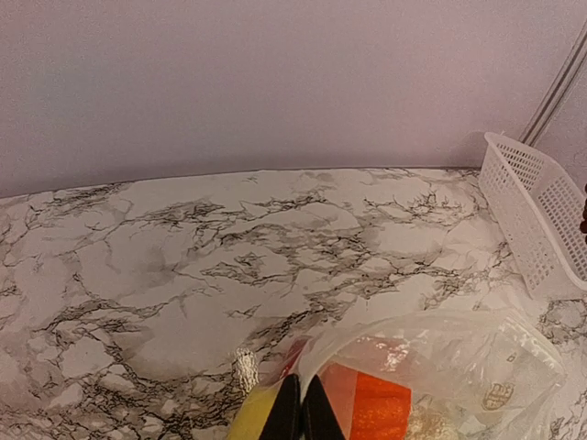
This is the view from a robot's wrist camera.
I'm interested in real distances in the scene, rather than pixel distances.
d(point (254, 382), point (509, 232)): 18 inches
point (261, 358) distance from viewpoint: 11 inches
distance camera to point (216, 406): 9 inches
